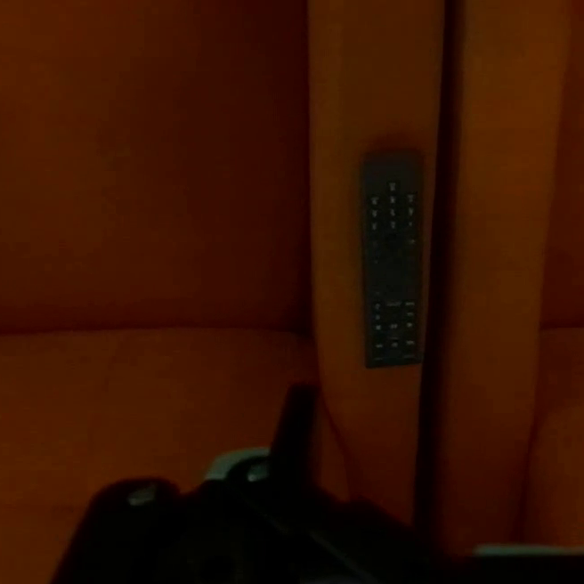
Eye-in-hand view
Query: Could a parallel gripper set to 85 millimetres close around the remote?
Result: Yes
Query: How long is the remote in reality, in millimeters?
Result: 175 millimetres
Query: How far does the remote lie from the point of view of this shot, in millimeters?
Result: 502 millimetres
